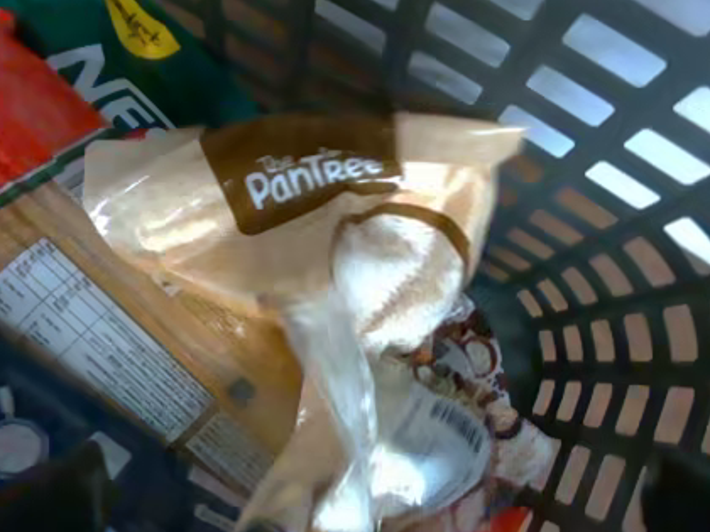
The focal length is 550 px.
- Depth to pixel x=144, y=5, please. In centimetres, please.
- 22.4 cm.
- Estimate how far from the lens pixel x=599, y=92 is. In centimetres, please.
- I'd estimate 15.6 cm.
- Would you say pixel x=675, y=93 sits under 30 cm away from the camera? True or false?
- true
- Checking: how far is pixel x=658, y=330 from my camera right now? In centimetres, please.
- Roughly 21.2 cm.
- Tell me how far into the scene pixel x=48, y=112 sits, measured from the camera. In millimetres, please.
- Maybe 199 mm.
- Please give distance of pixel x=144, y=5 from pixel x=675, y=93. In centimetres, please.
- I'd say 19.8 cm.
